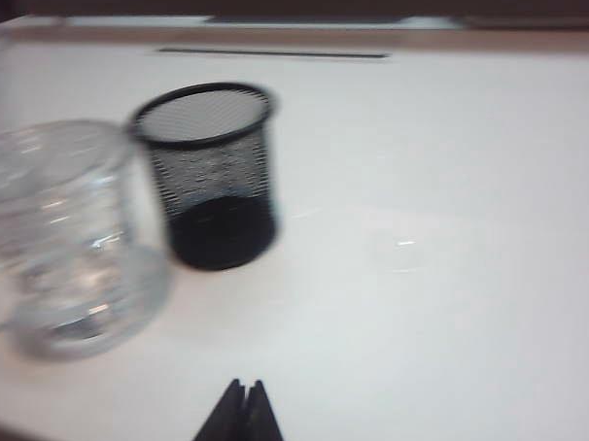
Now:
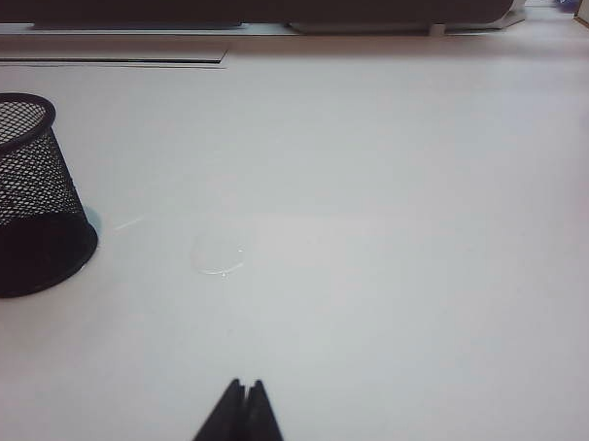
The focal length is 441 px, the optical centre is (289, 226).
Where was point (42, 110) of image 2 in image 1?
[258, 100]
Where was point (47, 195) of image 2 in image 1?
[253, 180]
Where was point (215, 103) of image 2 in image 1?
[385, 99]
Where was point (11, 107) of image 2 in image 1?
[228, 96]
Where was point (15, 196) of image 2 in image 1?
[227, 179]
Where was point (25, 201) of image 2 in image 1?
[236, 184]
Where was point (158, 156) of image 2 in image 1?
[332, 150]
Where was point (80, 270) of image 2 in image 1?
[267, 252]
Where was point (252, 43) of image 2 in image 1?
[421, 37]
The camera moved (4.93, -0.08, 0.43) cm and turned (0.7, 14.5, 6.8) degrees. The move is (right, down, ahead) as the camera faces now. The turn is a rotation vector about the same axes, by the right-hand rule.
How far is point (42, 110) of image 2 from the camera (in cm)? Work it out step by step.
In image 1: (258, 100)
Lens distortion: small
Corrected for the turn = (258, 100) rotated by (-0.7, -14.5, -6.8) degrees = (126, 111)
Shift in x = 126 - 42 = 84 px
Pixels from centre = 126 - 289 = -163 px
Depth = (focal length × move right - pixels from centre × move ahead) / shift = (441 × 4.93 - (-163) × 0.43) / 84 = (2174.13 - (-70.09)) / 84 = 2244.22 / 84 = 26.7 cm
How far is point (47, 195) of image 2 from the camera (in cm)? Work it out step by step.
In image 1: (253, 180)
Lens distortion: small
Corrected for the turn = (253, 180) rotated by (-0.7, -14.5, -6.8) degrees = (131, 195)
Shift in x = 131 - 47 = 84 px
Pixels from centre = 131 - 289 = -158 px
Depth = (focal length × move right - pixels from centre × move ahead) / shift = (441 × 4.93 - (-158) × 0.43) / 84 = (2174.13 - (-67.94)) / 84 = 2242.07 / 84 = 26.7 cm
